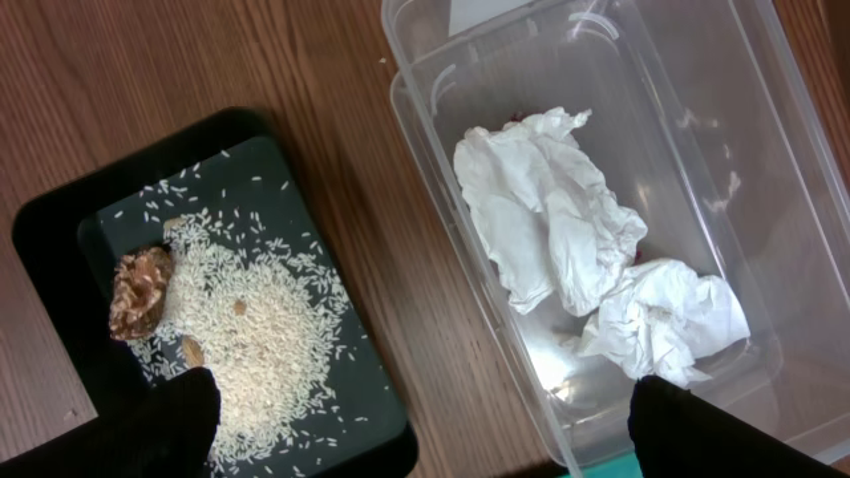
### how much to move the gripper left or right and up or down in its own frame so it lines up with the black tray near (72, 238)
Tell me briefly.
Move 10.1 inches to the left and 2.5 inches down.

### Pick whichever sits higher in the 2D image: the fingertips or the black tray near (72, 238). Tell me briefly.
In the 2D image, the black tray near (72, 238) appears higher than the fingertips.

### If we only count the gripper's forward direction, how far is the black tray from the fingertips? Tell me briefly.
8.2 inches from the fingertips.

